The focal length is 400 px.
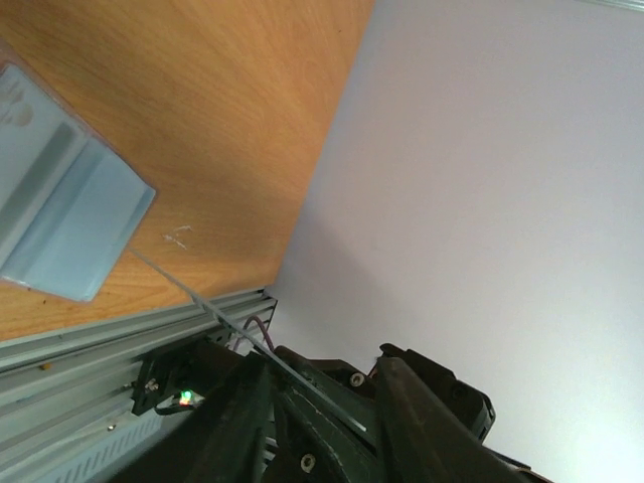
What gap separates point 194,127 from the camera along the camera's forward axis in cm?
34.4

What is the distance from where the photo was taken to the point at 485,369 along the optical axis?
0.68 metres

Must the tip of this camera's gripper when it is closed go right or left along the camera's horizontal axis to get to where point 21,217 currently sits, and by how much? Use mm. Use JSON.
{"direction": "left", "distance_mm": 164}

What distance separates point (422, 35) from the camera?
0.75m

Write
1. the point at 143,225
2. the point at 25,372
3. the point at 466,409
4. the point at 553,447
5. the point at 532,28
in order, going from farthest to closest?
1. the point at 532,28
2. the point at 553,447
3. the point at 143,225
4. the point at 25,372
5. the point at 466,409

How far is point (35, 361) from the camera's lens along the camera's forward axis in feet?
0.88

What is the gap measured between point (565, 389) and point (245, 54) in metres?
0.69

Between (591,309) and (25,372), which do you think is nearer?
(25,372)

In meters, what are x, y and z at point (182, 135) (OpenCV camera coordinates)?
(-0.116, -0.088, 0.333)

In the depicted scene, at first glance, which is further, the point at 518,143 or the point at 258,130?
the point at 518,143

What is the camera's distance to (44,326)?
0.27 metres

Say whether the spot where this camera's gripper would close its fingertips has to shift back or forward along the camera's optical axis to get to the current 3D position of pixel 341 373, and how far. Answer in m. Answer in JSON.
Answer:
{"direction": "forward", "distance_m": 0.084}

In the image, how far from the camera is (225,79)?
1.195 ft

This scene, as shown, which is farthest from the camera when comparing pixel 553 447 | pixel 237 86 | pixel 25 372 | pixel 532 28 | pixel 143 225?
pixel 532 28

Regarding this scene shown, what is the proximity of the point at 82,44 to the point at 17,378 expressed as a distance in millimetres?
217

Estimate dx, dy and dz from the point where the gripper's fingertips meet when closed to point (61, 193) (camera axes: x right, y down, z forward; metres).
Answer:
(-0.153, -0.060, 0.136)

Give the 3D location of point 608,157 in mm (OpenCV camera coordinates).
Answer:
(498, -139, 670)

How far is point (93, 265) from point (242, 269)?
30.4 centimetres

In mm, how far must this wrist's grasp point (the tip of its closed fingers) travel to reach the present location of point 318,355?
701

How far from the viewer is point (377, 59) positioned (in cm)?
76.1

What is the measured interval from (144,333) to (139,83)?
237 mm

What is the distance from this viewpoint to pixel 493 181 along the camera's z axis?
710mm

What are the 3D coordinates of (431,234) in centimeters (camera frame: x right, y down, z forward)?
(20.8, -0.7, 72.8)

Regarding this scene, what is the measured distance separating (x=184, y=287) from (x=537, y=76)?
70.4 cm

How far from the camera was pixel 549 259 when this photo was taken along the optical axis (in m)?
0.68

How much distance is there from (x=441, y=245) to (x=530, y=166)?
8.24 inches

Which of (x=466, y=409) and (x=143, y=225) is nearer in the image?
(x=466, y=409)
